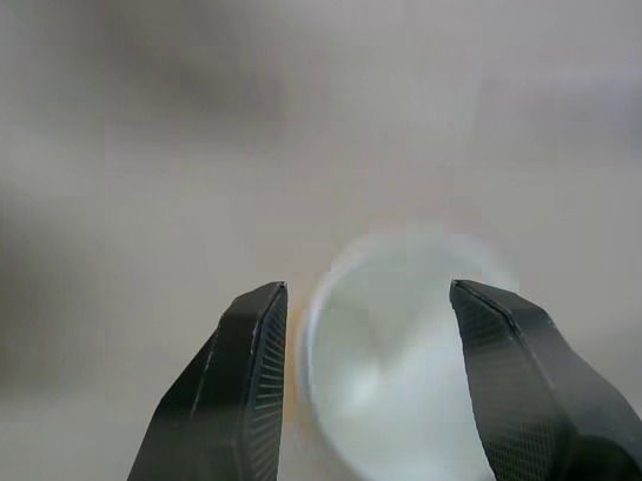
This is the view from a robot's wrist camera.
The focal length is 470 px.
> distance camera the point at (213, 385)
1: 5.4 inches
2: 24.6 inches
3: 11.5 inches
4: 2.5 inches
4
> Now find how far the point at (213, 385) is from the point at (472, 353).
1: 2.0 inches
2: 1.4 inches
3: 2.8 inches
1
> What's the depth of the point at (275, 296) in this frame?
1: 5.9 inches
2: 3.4 inches
3: 10.1 inches
4: 17.3 inches
2
